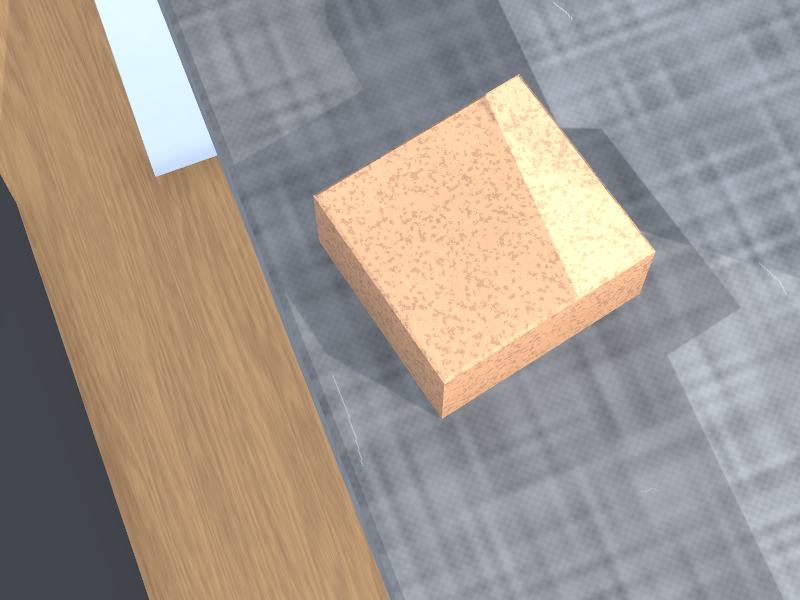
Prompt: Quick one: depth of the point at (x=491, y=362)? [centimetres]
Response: Somewhere near 40.1 centimetres.

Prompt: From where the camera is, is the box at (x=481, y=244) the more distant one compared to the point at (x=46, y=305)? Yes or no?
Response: No.

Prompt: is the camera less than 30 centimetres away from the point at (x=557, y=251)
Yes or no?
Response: No.

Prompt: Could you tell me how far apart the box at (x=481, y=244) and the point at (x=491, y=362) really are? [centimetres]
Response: roughly 3.0 centimetres

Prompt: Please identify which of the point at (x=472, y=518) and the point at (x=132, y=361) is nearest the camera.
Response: The point at (x=472, y=518) is nearer.

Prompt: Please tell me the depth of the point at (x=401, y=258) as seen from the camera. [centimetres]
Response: Roughly 40.3 centimetres from the viewpoint.

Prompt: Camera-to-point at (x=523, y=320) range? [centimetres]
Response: Somewhere near 39.7 centimetres.

